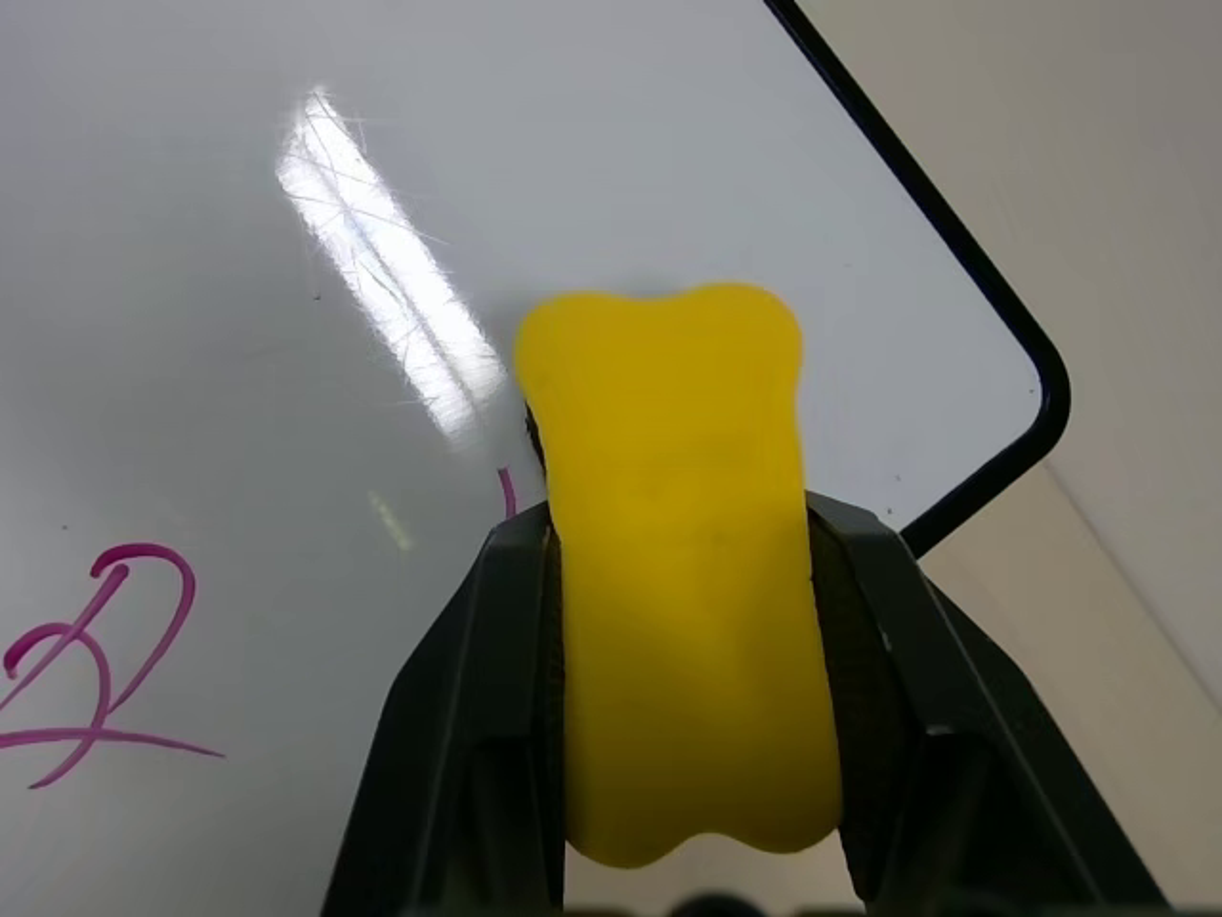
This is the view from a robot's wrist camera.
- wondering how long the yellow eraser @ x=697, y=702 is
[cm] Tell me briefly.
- Approximately 6.1 cm.
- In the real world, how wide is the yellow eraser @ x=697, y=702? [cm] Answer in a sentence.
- My estimate is 2.7 cm.
